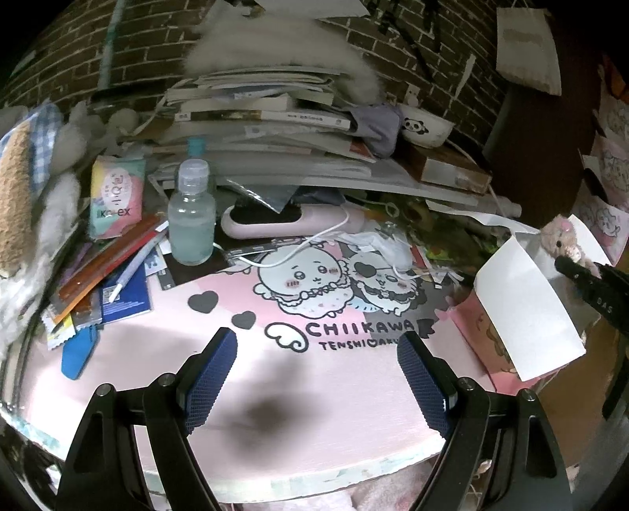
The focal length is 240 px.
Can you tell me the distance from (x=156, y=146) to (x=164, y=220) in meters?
0.123

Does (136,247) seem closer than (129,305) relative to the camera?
No

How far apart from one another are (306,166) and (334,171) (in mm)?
36

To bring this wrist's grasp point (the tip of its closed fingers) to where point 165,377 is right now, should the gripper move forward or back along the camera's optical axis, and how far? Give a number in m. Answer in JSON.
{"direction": "back", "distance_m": 0.062}

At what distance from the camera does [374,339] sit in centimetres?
22.5

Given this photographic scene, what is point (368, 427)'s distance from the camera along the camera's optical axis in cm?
15.9

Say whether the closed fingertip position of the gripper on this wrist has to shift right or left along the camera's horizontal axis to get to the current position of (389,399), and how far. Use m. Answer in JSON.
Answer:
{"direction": "right", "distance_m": 0.066}

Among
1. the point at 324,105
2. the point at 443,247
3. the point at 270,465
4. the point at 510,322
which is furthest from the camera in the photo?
the point at 443,247

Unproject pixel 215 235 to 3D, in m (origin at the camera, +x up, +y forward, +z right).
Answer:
(0.038, 0.265, -0.115)

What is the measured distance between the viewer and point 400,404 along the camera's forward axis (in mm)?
179

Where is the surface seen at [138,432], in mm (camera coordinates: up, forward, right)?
(-117, 107, -125)

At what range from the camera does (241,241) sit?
272mm

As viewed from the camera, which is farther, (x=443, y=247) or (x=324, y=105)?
(x=443, y=247)

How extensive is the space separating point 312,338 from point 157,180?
0.868 ft

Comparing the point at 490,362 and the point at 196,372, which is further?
the point at 490,362

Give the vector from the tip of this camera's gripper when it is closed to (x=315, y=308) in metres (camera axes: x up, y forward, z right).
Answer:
(-0.005, 0.106, 0.002)

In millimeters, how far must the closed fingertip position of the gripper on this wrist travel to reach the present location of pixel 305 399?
77

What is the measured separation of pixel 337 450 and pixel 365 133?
0.378 metres

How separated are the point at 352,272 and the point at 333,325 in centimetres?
8.4

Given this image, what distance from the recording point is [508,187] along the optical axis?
1.769 feet

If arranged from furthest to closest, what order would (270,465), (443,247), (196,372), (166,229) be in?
(443,247), (166,229), (270,465), (196,372)

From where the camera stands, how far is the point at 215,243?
25.7cm

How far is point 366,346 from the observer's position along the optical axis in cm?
21.8

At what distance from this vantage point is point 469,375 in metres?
0.214

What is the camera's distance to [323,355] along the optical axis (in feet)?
0.659

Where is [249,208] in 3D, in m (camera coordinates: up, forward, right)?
(0.068, 0.265, -0.075)

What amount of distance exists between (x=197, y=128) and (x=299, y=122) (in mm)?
142
